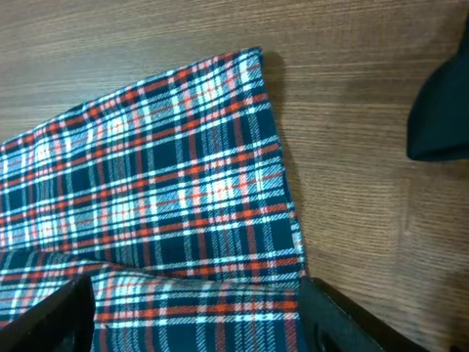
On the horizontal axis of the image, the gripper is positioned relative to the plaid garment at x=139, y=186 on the right.
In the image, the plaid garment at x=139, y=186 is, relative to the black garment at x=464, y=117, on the left.
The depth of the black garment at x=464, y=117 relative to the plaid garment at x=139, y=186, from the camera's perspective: closer.
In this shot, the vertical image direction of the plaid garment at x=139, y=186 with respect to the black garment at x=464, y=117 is down.
